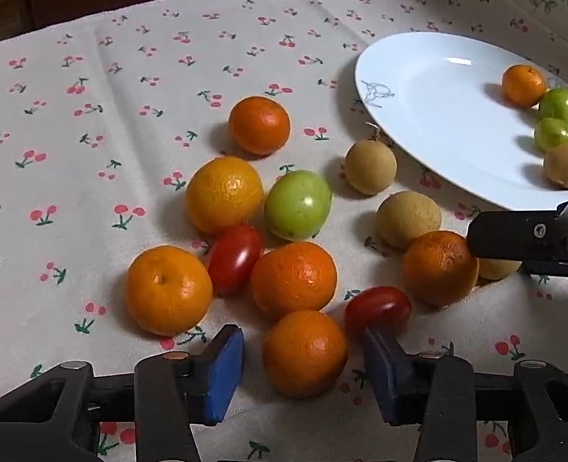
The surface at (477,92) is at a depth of 30.9 cm.
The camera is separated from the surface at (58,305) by 17.4 cm.
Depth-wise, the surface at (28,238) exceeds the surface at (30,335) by 2.9 cm.
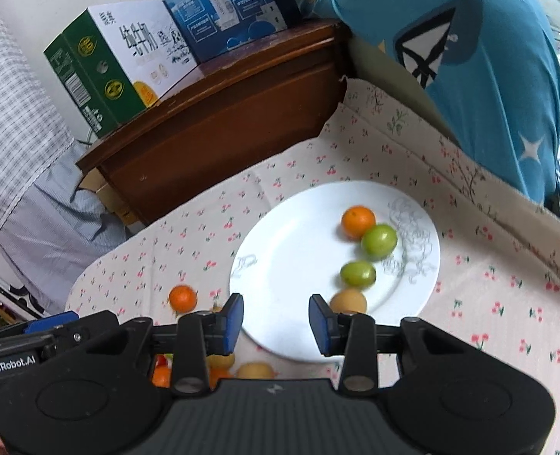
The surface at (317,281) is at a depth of 26.5 cm.
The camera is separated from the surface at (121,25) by 32.4 cm.
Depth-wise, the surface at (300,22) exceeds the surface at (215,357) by 23.7 cm.
